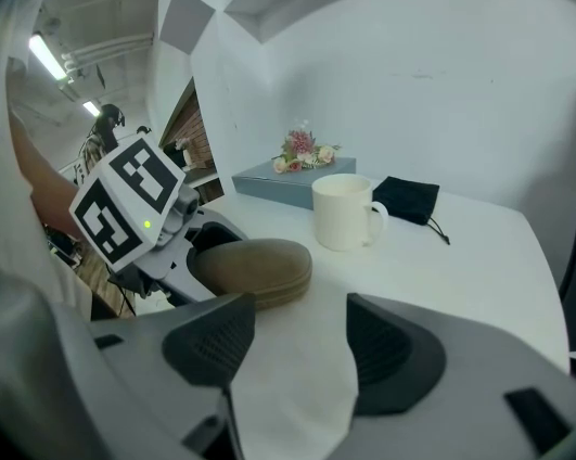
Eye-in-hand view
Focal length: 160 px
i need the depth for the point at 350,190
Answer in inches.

9.6

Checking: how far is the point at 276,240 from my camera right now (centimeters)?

20.7

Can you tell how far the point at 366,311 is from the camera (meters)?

0.077

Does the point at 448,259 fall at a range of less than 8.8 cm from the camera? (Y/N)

N

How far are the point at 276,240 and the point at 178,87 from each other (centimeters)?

170.0

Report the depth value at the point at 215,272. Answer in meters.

0.170

